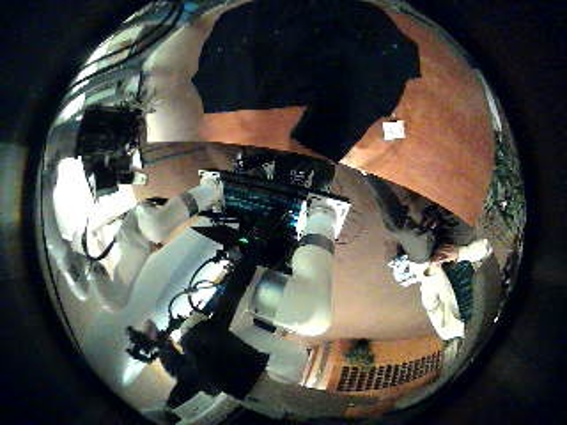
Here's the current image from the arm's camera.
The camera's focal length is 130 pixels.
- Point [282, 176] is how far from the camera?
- 0.764 metres
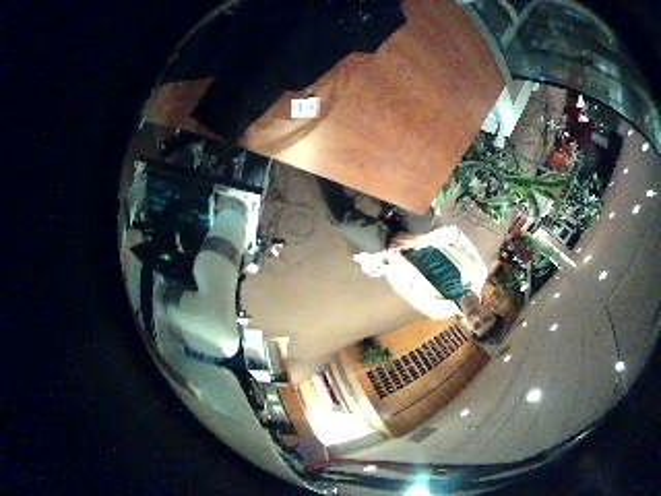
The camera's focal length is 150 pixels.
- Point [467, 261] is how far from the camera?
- 0.844 metres
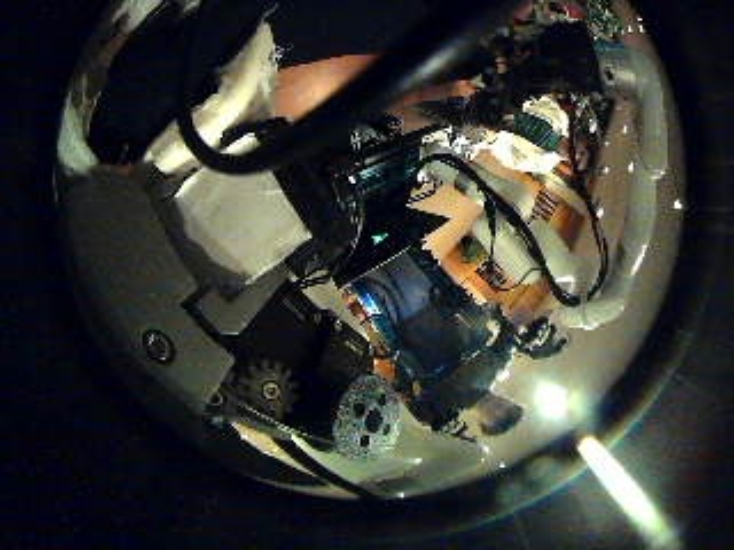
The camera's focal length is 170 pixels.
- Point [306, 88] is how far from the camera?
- 0.217 metres
